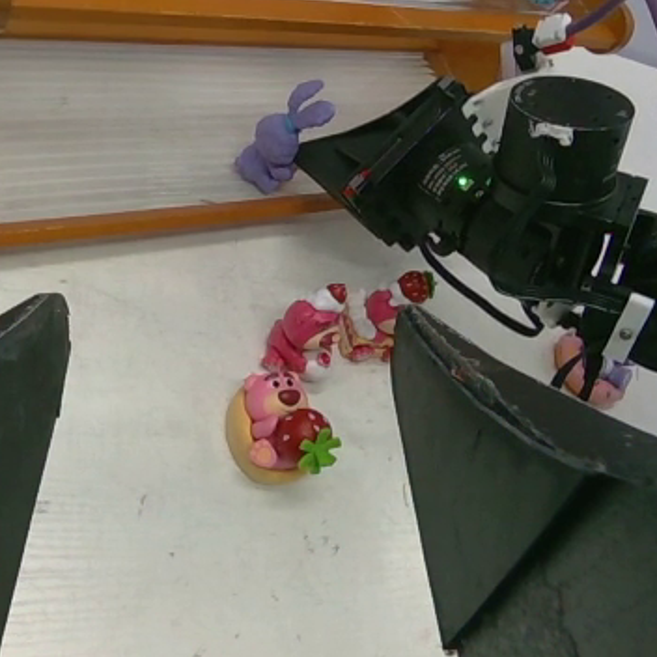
In the camera image, is it false that the purple bunny toy isn't on the strawberry at pixel (415, 284)'s right?
A. yes
B. no
B
If a waterline drawn on the image rose steadily from its bottom edge, which of the purple bunny toy or the strawberry at pixel (415, 284) would it reach first?
A. the strawberry
B. the purple bunny toy
A
If a cursor that belongs on the strawberry at pixel (415, 284) sat on the purple bunny toy instead, which way would it be off, right or left?
A. right
B. left
B
